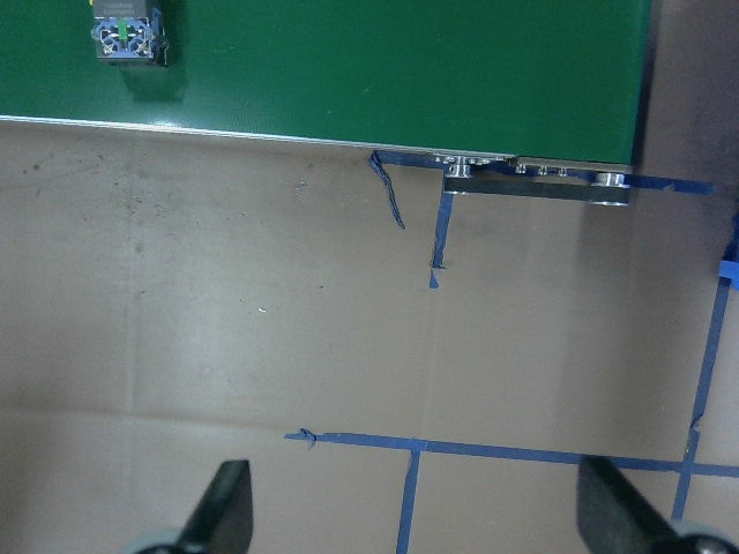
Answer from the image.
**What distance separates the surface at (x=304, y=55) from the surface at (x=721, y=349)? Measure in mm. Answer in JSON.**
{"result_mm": 409}

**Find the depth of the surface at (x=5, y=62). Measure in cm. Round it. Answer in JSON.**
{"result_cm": 35}

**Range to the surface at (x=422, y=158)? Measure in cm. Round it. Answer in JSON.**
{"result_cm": 43}

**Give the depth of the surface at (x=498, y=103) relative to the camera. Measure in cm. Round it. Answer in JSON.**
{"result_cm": 36}

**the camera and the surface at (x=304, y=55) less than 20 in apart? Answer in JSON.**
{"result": true}

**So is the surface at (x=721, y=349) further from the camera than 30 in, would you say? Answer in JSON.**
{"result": false}

